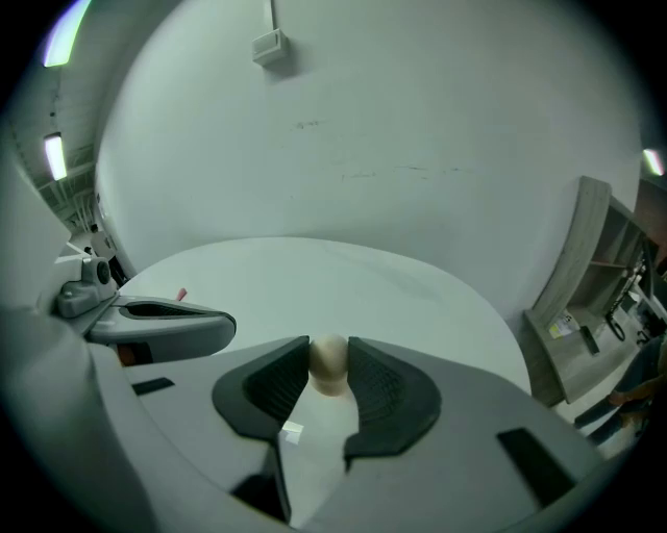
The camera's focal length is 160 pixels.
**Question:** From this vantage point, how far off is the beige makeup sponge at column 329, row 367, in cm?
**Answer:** 10 cm

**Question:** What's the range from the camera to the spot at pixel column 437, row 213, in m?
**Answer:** 0.37 m

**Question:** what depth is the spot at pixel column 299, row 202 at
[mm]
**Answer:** 447 mm

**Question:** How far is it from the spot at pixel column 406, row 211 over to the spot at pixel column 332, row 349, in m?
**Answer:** 0.40 m

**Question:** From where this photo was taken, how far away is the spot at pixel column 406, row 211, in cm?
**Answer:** 39 cm

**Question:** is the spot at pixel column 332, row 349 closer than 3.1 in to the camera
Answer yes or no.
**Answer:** no

